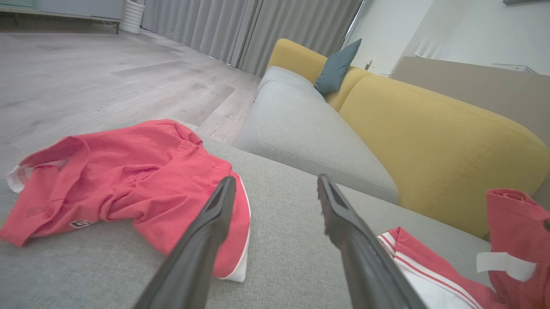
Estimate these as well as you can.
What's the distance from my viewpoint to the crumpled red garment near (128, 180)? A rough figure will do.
about 22 centimetres

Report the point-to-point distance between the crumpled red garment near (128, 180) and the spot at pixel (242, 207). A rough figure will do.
about 13 centimetres

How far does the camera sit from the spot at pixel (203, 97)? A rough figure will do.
about 166 centimetres

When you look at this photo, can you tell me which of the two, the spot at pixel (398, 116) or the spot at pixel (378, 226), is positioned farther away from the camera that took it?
the spot at pixel (398, 116)

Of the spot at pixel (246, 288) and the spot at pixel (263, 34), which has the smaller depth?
the spot at pixel (246, 288)

